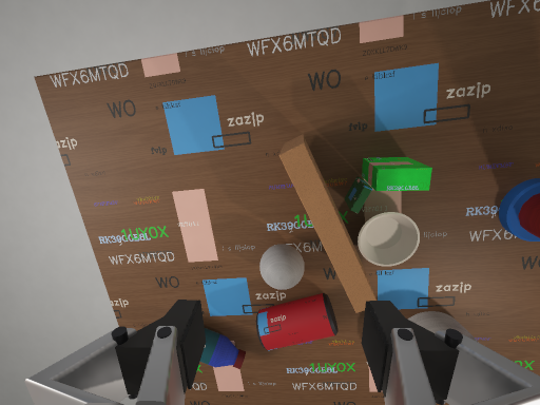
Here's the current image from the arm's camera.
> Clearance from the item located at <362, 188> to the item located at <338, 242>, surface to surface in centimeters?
Approx. 1.6 cm
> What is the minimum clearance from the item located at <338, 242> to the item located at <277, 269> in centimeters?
Approx. 4.8 cm
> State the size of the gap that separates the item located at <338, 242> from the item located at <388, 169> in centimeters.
Approx. 5.2 cm
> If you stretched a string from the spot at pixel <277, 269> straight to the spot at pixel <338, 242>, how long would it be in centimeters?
Approx. 11.8 cm
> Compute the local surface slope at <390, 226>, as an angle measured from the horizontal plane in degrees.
Approx. 1 deg
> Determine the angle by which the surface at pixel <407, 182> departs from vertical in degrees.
Approx. 90 deg
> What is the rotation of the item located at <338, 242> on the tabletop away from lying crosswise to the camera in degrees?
Approx. 63 deg
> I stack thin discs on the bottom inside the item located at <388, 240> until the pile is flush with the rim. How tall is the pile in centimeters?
Approx. 2.5 cm
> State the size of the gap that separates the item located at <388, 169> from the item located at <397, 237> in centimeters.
Approx. 4.7 cm
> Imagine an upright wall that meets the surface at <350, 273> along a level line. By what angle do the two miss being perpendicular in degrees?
Approx. 0 deg
